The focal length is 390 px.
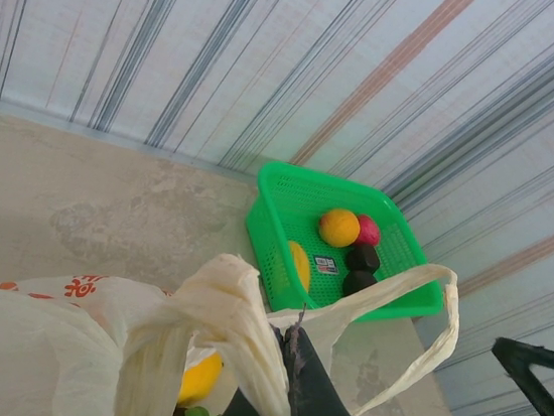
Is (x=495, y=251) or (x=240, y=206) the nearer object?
(x=240, y=206)

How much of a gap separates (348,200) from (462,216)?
0.255 meters

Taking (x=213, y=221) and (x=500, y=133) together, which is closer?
(x=213, y=221)

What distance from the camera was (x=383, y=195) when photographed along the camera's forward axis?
0.798 meters

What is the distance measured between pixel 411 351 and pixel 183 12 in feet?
2.196

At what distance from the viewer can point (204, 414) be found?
360mm

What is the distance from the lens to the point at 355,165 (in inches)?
32.37

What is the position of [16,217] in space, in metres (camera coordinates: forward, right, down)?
(0.418, -0.280, 0.010)

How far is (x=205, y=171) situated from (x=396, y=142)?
390 millimetres

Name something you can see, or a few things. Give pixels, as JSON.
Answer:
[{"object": "handle", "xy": [227, 314]}]

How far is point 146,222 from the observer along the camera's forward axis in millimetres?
522

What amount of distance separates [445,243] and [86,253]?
690 millimetres

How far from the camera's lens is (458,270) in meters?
0.793

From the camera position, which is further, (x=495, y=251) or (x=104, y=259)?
(x=495, y=251)

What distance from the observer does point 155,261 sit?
1.625ft

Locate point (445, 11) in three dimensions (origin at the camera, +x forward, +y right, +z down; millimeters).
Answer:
(570, 247, -287)

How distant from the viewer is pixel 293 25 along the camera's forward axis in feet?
1.748

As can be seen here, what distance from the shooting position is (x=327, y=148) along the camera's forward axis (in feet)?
2.490
